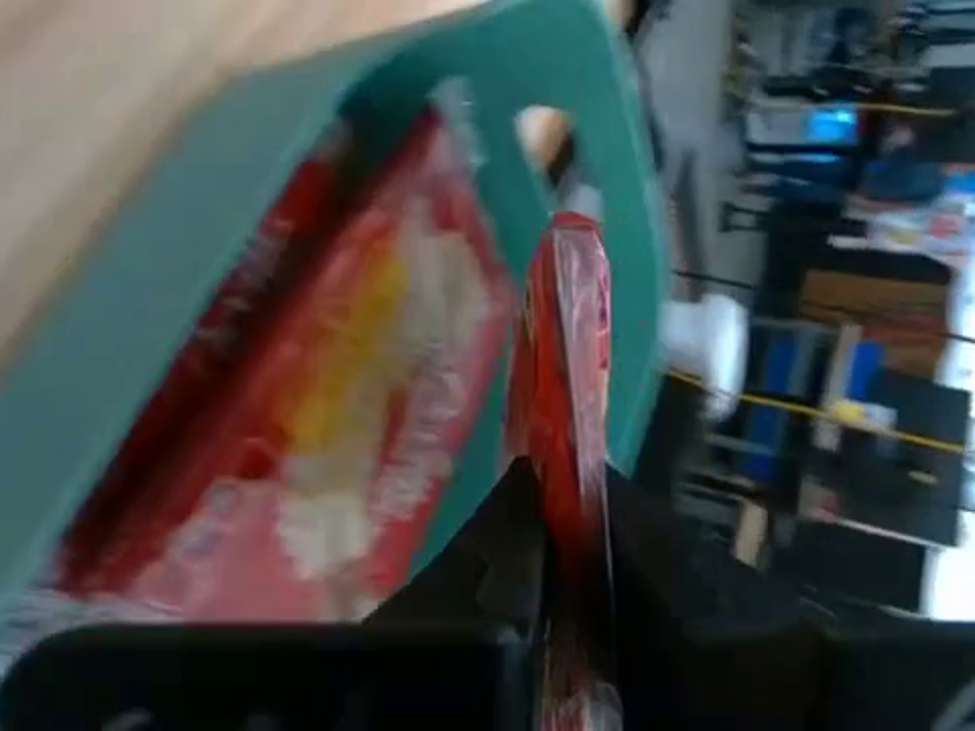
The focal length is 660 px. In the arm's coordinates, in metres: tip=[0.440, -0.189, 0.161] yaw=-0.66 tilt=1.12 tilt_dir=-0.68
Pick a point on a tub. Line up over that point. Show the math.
Tub: pixel (163, 264)
Where the gripper would land: (43, 349)
Offset right in the image ≈ 0.009 m
Offset up in the image ≈ 0.024 m
Image right, in the arm's axes = (cos(yaw), sin(yaw)) = (cos(-0.66), sin(-0.66)) = (0.790, -0.613)
Image up, in the arm's axes = (-sin(yaw), cos(yaw)) = (0.613, 0.790)
Move = offset right × image right + offset up × image up = 0.009 × (0.790, -0.613) + 0.024 × (0.613, 0.790) = (0.022, 0.013) m
New position = tip + move = (0.440, -0.189) + (0.022, 0.013) = (0.462, -0.176) m
Distance to move = √(0.022² + 0.013²) = 0.026 m
Lined up before moving (within 0.02 m)? 0.026 ≥ 0.02, so no
